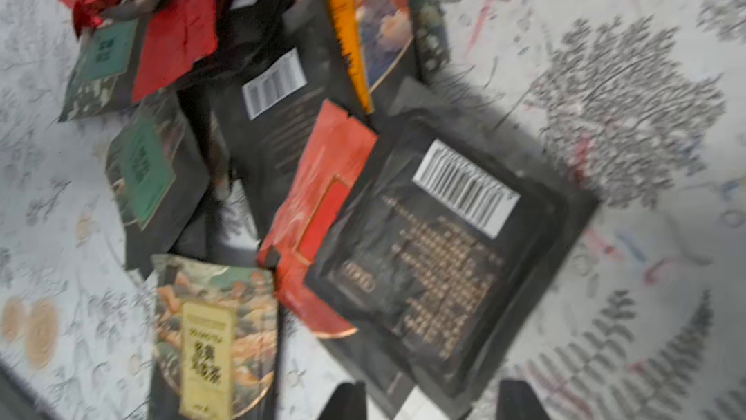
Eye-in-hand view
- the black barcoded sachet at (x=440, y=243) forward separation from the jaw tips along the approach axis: 2.7 inches
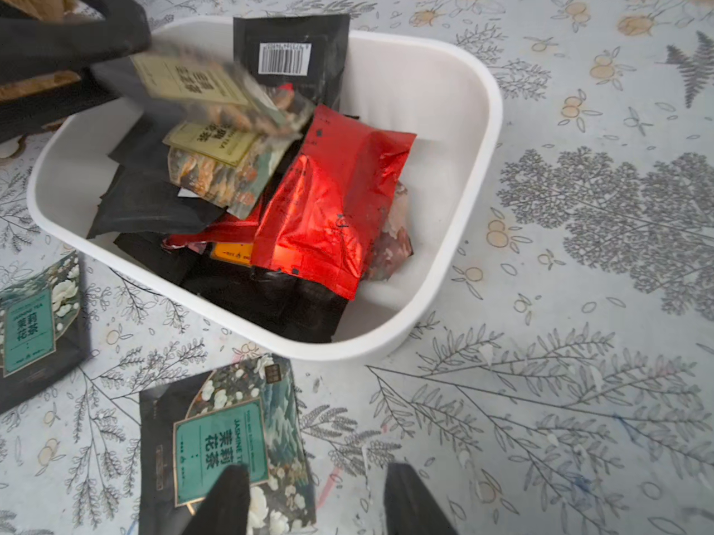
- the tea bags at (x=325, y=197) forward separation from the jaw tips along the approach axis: 3.9 inches
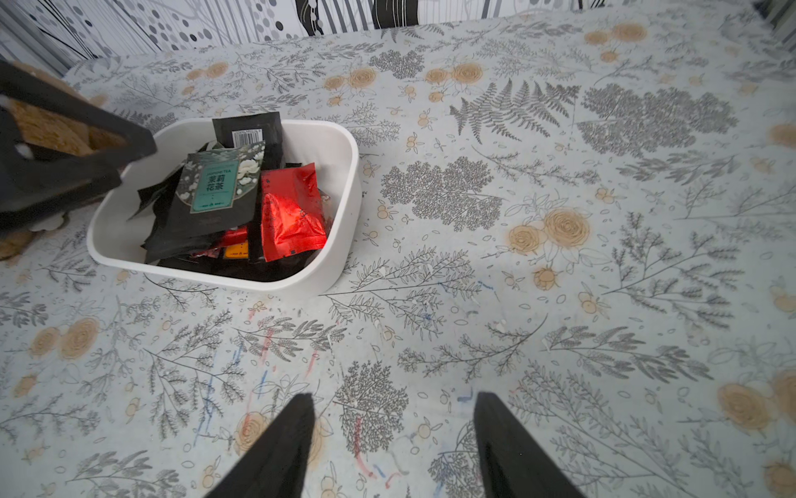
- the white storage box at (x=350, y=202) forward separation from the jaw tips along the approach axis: 6.7 inches
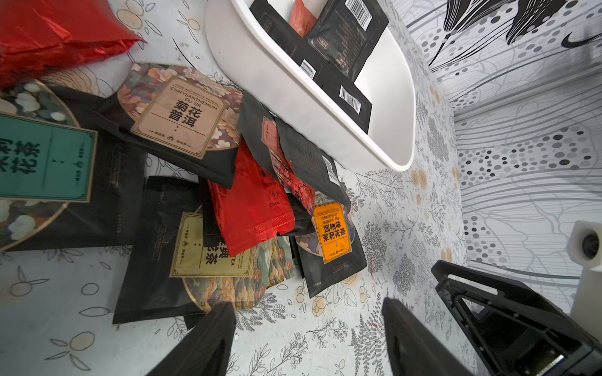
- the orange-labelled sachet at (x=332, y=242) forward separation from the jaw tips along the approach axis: 3.8 inches
